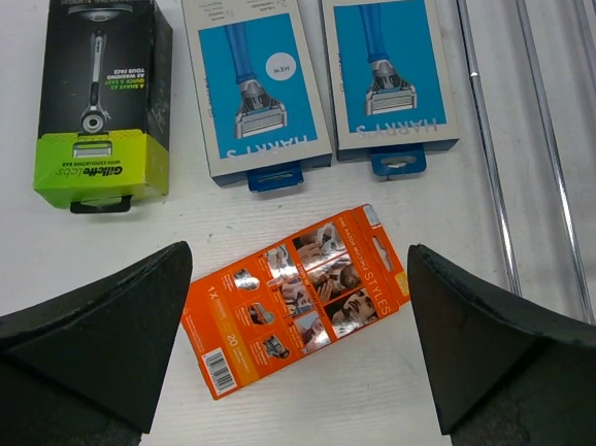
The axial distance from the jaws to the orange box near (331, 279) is 9.0 cm.
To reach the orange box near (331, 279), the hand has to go right.
